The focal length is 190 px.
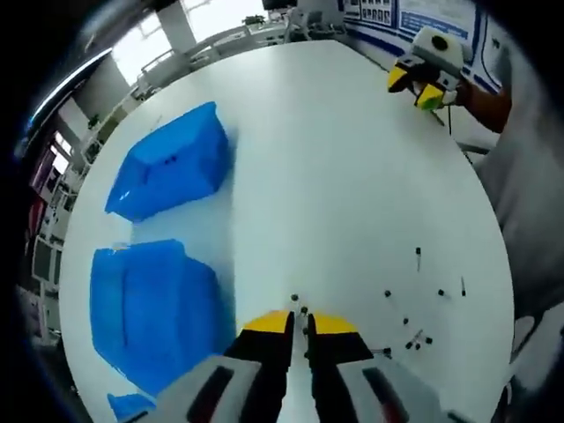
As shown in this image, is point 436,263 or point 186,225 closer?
point 436,263

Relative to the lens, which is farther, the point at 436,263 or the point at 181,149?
the point at 181,149

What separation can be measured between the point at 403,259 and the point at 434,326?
6.6cm

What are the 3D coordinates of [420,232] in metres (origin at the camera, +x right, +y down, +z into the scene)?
(0.109, 0.003, 0.134)

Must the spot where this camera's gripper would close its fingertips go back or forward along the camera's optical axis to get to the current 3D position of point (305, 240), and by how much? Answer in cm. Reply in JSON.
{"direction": "forward", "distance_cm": 2.2}

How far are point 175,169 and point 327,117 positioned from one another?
0.212 metres

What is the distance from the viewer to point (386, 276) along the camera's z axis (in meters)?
0.126

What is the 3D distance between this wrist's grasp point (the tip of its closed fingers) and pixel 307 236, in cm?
5.1

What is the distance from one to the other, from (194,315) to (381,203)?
16.9 cm

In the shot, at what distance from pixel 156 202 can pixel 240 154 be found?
11.1 cm

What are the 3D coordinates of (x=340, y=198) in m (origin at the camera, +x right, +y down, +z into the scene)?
(0.039, -0.026, 0.156)

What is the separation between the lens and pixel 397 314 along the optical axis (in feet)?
0.373

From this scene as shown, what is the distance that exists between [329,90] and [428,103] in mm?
170

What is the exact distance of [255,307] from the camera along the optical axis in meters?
0.131

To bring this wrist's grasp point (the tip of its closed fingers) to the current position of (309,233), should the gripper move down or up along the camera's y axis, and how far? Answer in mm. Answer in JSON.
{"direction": "up", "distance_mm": 46}

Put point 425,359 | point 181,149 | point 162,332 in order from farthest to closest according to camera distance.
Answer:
point 181,149, point 162,332, point 425,359

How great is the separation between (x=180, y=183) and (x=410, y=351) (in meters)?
0.247

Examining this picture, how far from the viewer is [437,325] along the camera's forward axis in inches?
4.03

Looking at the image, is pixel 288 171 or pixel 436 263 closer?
pixel 436 263

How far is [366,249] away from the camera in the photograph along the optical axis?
136 mm

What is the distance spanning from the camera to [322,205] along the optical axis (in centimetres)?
15.5

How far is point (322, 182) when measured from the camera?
16.4cm

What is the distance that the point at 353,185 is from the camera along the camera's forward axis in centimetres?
15.9

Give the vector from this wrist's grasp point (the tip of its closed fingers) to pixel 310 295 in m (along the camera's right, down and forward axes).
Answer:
(0.014, -0.002, 0.005)

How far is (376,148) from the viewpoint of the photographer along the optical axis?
17.3cm

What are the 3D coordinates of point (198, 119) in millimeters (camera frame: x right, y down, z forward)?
(-125, -142, 185)

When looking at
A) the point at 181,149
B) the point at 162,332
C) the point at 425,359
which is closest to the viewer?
the point at 425,359
